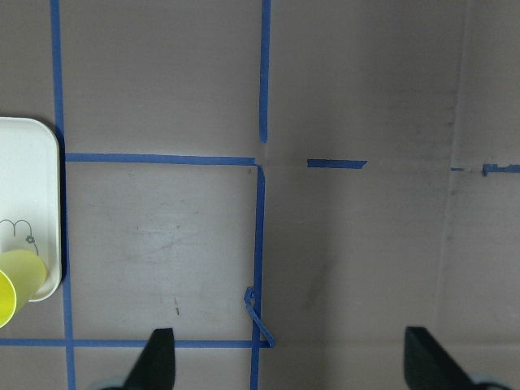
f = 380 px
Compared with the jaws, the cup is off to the left.
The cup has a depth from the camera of 412 millimetres.
